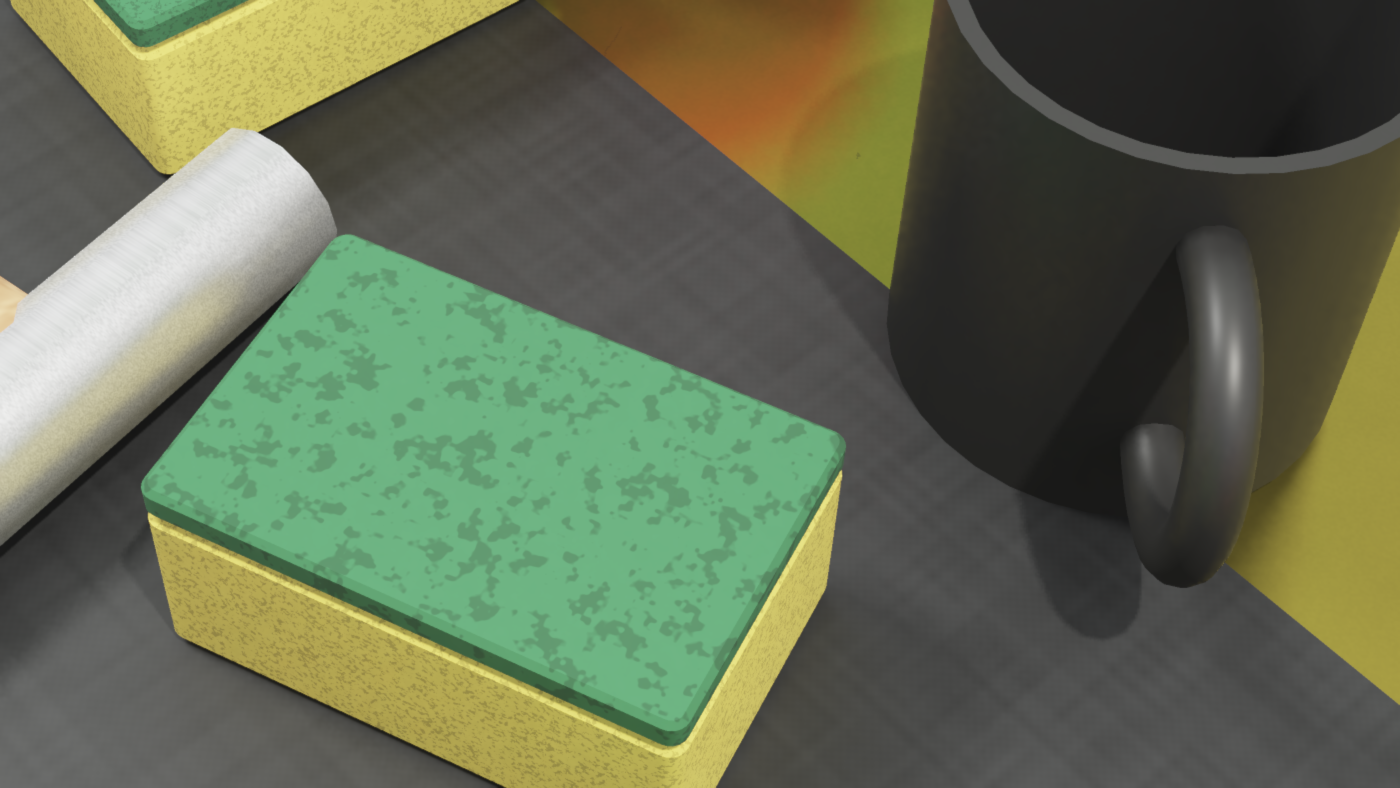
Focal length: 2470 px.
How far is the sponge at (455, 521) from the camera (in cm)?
36.3
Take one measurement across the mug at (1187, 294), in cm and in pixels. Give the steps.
Physical span ≈ 7.8 cm
Edge pixels: (889, 294), (1373, 294)
Span in the image = 1373 - 889 = 484 px
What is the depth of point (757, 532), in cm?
34.5
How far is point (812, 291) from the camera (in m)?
0.424
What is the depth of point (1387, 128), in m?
0.340
